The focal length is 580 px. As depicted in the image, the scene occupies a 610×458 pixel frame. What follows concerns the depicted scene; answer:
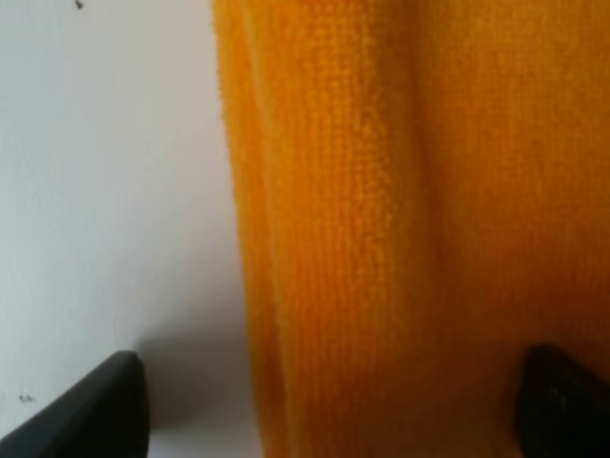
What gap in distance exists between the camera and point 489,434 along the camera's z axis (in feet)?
0.38

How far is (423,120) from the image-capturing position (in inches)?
4.21

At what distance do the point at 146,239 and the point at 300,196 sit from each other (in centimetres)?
4.7

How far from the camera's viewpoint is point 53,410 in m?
0.10

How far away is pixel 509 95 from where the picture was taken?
0.360 feet

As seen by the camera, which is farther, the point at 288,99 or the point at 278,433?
the point at 278,433

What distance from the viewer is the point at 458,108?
4.27 inches

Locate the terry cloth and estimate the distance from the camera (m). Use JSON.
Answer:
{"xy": [400, 191], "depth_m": 0.095}

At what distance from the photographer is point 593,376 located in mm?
104

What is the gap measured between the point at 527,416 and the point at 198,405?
72 mm

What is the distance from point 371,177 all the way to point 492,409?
0.06m

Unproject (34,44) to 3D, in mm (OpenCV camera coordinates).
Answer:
(-54, -37, 114)

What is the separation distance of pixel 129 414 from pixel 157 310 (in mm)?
25

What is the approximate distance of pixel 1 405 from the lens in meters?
0.13

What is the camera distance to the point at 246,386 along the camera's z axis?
135 mm

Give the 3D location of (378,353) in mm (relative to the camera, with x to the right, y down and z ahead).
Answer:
(12, 20, 98)
